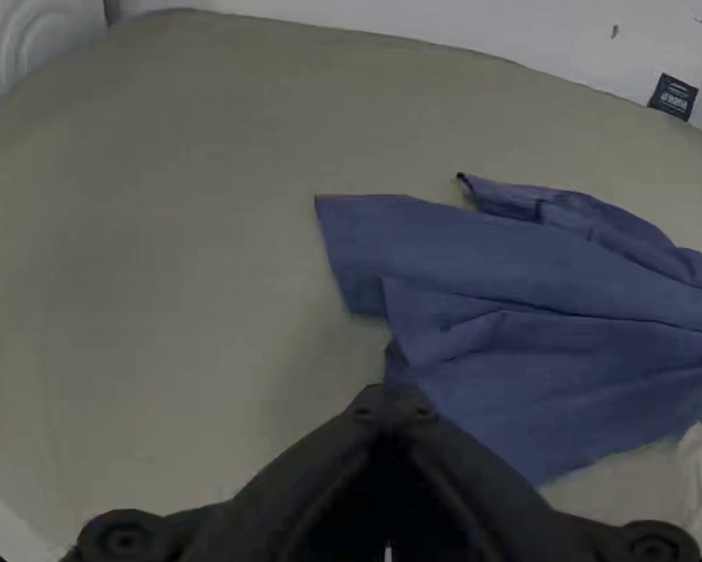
In terms of distance to the camera, which is greater: pixel (666, 97) or pixel (368, 294)?
A: pixel (666, 97)
B: pixel (368, 294)
Answer:
A
From where the camera sits, does pixel (612, 318) lie nearer than pixel (445, 169)?
A: Yes
B: No
Answer:
A
Is pixel (486, 390) nearer to the camera than pixel (364, 226), or the other way round?
A: pixel (486, 390)
B: pixel (364, 226)
Answer:
A
distance pixel (368, 294) and pixel (666, 97)
A: 1.249 metres
B: 2.111 metres
C: 3.568 metres
Answer:
A
